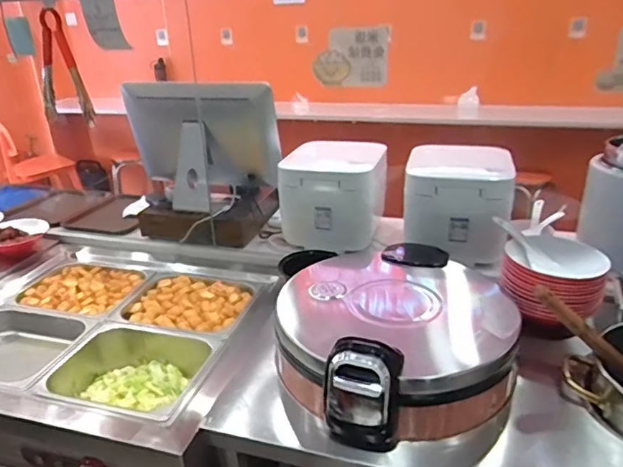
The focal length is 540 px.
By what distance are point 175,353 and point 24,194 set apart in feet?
3.586

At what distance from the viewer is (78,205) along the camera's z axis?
6.011 feet

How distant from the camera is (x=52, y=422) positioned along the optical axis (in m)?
0.986

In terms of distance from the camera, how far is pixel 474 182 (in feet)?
4.556

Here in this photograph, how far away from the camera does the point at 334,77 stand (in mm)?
1315

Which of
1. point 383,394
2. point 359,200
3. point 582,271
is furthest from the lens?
point 359,200

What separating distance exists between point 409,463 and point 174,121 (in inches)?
45.22

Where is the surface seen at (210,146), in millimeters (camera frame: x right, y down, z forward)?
(-310, -269, 1647)

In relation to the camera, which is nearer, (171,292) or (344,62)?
(344,62)

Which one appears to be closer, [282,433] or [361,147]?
[282,433]

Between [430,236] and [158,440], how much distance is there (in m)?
0.905

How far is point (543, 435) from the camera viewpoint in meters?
0.913

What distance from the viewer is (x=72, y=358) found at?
120.4cm

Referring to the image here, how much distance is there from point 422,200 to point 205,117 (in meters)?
0.686

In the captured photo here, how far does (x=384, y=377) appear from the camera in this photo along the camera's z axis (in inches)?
32.91

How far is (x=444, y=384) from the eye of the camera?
2.950 ft

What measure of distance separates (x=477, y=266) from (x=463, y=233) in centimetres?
10.0

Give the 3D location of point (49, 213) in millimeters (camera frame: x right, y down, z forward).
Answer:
(-921, -72, 1857)

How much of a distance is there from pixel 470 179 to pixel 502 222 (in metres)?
0.151

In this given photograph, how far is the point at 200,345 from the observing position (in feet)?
3.975

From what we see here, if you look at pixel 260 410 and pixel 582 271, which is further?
pixel 582 271

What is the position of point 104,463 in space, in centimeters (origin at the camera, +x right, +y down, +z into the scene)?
(-39.3, 43.7, 99.8)

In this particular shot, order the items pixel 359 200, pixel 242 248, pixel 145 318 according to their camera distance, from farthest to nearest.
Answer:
pixel 242 248, pixel 359 200, pixel 145 318
